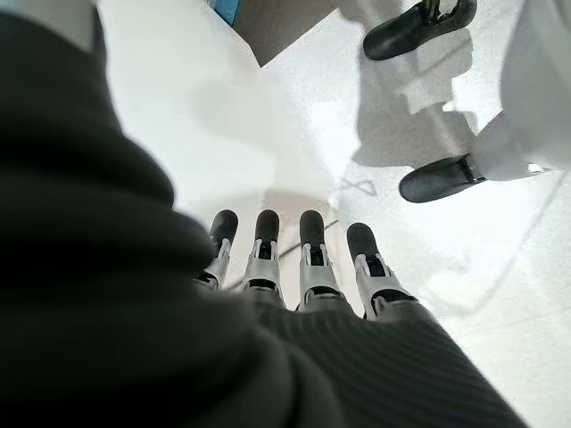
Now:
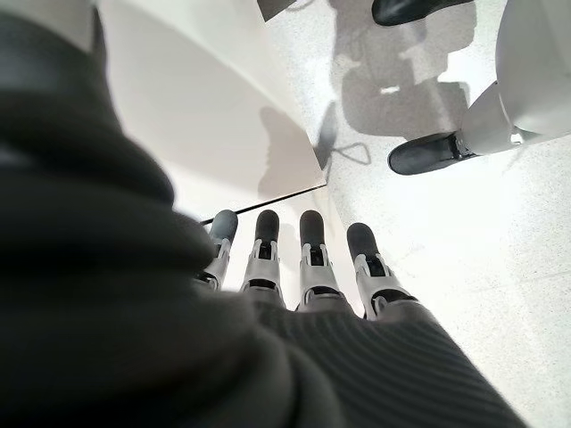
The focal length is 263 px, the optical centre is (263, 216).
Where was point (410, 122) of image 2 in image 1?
[416, 150]
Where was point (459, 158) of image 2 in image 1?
[474, 181]
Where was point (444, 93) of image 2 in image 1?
[447, 118]
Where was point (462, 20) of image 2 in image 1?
[456, 46]
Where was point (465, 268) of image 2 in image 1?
[499, 299]
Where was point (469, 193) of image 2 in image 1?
[490, 216]
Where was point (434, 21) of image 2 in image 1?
[426, 51]
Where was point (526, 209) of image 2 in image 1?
[555, 230]
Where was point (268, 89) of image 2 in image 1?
[267, 132]
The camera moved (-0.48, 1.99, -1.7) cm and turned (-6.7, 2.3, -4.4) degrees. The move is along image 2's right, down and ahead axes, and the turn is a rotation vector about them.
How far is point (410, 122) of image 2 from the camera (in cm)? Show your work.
Match in image 1: (416, 150)
Lens distortion: small
Corrected for the turn = (416, 150) rotated by (6.7, -2.3, 4.4) degrees = (413, 130)
Shift in y = 130 − 122 = 8 px, too small to triangulate
Depth by eye ≈ 51.7 cm
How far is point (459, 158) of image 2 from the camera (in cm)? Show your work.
Match in image 1: (474, 181)
Lens distortion: small
Corrected for the turn = (474, 181) rotated by (6.7, -2.3, 4.4) degrees = (464, 167)
Shift in y = 167 − 158 = 9 px, too small to triangulate
Depth by eye ≈ 45.7 cm
